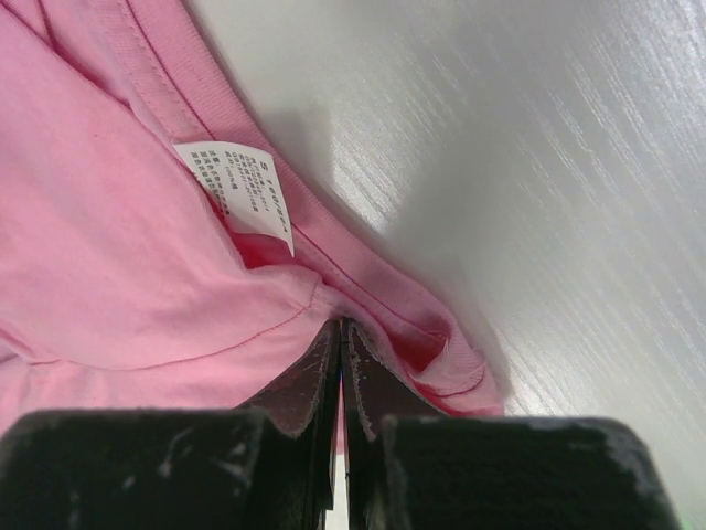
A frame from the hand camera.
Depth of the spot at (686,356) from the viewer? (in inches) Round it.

4

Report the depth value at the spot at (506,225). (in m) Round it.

0.11

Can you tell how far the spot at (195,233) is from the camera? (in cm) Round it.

14

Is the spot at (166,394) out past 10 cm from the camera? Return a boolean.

true

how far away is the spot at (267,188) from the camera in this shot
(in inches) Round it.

5

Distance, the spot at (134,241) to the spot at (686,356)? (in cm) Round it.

18

